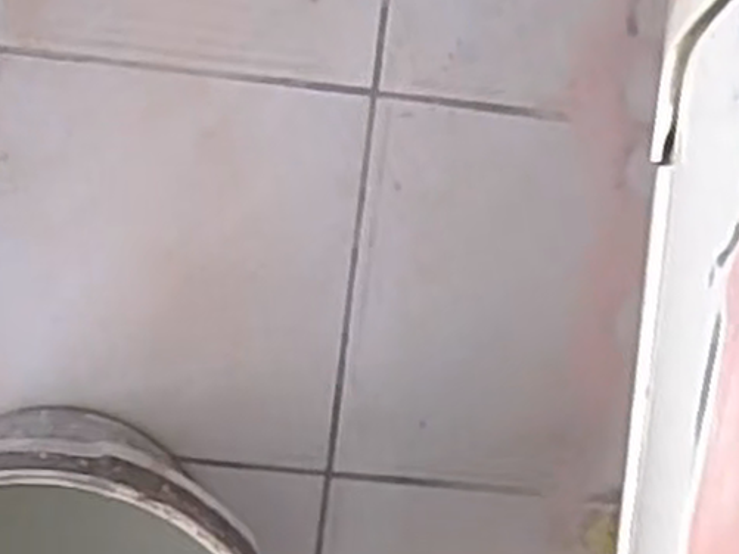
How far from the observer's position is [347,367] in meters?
0.940

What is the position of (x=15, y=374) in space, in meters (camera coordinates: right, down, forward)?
(-0.275, 0.076, 0.866)

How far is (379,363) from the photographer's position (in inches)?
37.31

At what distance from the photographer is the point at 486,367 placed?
968 mm

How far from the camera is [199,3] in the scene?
89.5cm

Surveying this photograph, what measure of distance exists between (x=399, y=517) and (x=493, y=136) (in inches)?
12.70

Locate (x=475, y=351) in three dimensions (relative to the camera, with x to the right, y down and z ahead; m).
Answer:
(0.084, 0.061, 0.966)

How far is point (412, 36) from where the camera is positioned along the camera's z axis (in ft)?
3.073

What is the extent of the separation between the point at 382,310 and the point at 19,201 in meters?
0.303

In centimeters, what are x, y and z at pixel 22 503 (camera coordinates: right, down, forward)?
(-23.8, 15.6, 76.6)

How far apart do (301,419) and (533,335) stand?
204 mm

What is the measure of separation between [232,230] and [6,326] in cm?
19.3

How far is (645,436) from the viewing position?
0.684 meters

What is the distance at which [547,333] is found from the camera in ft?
3.210

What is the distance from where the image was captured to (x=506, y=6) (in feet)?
3.147

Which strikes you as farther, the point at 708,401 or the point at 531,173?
the point at 531,173

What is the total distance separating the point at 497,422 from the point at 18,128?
1.491ft

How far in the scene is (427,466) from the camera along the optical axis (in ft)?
3.164

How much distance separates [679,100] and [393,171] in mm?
303
